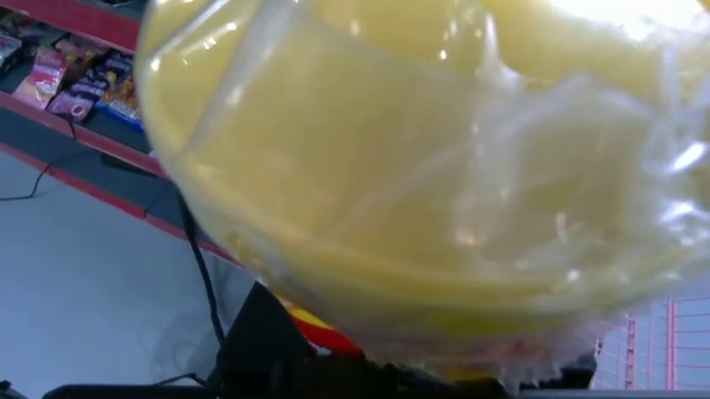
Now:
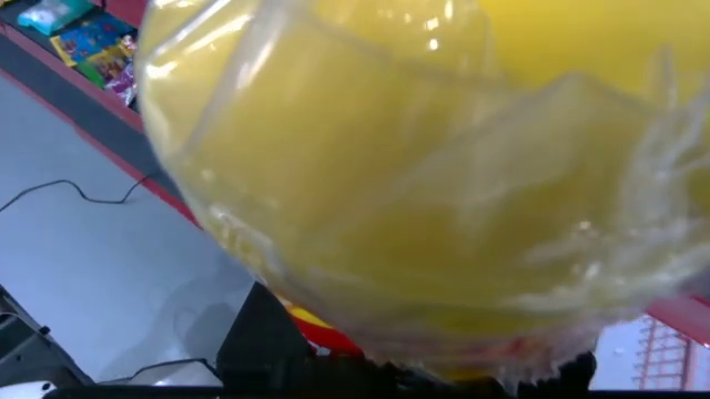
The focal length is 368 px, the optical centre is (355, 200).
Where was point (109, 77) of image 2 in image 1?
out of view
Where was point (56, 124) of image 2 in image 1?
out of view
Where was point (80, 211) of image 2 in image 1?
out of view
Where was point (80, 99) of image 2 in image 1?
out of view
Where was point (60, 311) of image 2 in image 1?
out of view
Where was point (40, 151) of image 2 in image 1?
out of view
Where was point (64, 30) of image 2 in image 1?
out of view
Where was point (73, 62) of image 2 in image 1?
out of view
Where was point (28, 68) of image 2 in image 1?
out of view
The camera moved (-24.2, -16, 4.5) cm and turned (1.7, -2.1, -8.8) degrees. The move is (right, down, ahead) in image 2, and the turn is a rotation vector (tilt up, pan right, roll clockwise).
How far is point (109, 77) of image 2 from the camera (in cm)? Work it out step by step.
Match in image 1: out of view, so can't triangulate
Depth ~ 98.4 cm
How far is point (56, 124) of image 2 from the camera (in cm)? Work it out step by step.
Match in image 1: out of view, so can't triangulate
Depth ~ 152.7 cm
